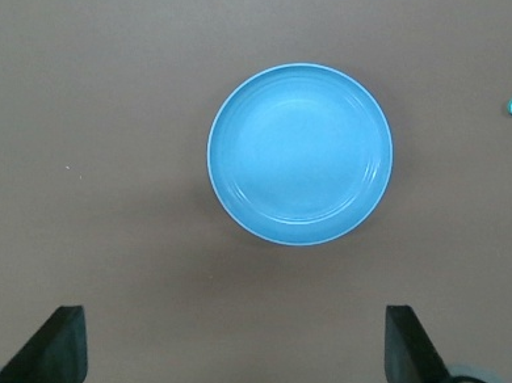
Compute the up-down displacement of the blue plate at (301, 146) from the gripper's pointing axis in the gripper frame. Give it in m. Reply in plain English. Just 0.004 m up.
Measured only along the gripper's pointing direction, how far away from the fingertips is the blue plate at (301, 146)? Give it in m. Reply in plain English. Roughly 0.398 m ahead of the tips.
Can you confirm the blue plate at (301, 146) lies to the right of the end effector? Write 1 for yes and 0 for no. 1
